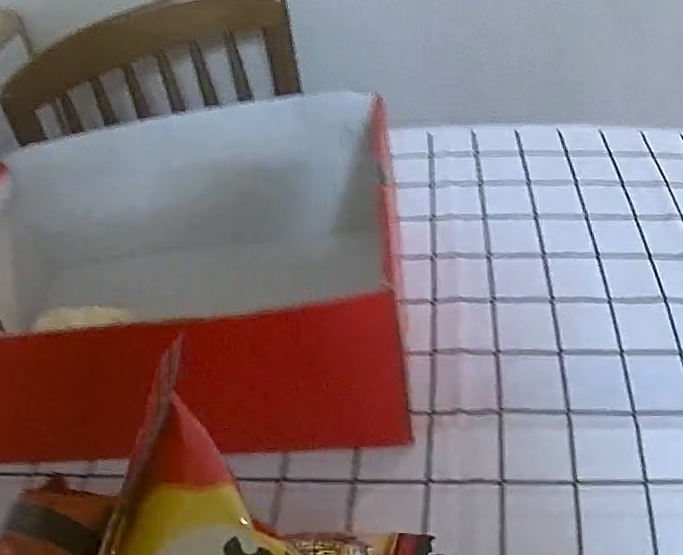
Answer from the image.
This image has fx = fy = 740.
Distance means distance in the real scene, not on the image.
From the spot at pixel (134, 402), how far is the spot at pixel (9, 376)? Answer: 0.067 metres
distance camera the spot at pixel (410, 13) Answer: 1.232 metres
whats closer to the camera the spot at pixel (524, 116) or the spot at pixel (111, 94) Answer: the spot at pixel (111, 94)
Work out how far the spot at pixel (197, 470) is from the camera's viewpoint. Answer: 0.121 metres
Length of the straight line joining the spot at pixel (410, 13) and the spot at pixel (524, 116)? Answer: 0.284 metres
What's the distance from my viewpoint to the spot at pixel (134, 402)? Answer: 0.363 metres
